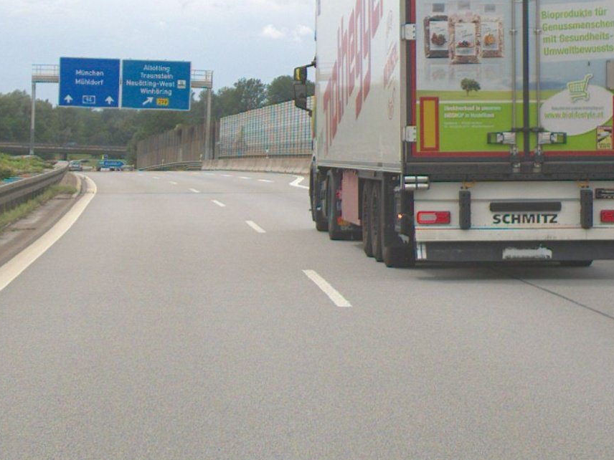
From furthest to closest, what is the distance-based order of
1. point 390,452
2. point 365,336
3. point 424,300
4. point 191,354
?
point 424,300 > point 365,336 > point 191,354 > point 390,452

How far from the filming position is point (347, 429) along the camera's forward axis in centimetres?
1268

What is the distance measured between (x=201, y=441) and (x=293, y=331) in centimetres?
696

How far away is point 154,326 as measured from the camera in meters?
19.4

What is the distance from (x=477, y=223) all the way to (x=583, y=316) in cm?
458

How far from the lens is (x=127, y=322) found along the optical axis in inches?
792

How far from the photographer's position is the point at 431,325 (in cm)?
1934

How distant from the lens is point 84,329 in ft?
62.8

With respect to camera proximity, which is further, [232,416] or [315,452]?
[232,416]

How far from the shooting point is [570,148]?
968 inches

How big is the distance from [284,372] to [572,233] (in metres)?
9.36

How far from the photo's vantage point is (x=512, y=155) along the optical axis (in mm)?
24484

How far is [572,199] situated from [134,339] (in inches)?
293

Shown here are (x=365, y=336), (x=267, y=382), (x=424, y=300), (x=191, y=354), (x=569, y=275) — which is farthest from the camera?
(x=569, y=275)

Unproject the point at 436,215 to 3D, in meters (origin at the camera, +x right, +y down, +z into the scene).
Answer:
(1.29, -0.14, 24.50)

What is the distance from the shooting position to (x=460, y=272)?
26.8 metres

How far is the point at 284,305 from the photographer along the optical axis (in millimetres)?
21958

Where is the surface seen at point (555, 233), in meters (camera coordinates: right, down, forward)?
(2.47, 0.04, 24.55)

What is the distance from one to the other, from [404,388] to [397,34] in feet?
46.9

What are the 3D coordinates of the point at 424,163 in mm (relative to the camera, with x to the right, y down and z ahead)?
(1223, -683, 25468)

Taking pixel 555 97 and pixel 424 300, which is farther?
pixel 555 97

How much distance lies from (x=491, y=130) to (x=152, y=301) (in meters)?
4.15

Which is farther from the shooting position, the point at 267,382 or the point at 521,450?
the point at 267,382
